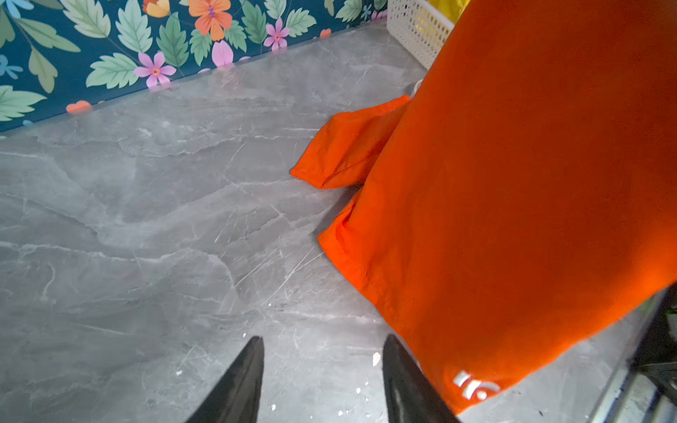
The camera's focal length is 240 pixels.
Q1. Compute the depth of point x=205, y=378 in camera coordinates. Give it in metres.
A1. I'd say 0.248 m.

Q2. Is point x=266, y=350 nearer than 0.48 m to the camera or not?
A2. yes

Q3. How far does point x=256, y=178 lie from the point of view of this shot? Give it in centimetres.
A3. Looks like 35.8 cm.

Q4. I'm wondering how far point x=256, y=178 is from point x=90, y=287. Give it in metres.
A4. 0.227 m

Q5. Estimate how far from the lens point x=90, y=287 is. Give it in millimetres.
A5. Close to 271 mm.

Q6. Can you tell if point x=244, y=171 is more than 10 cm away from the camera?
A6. yes

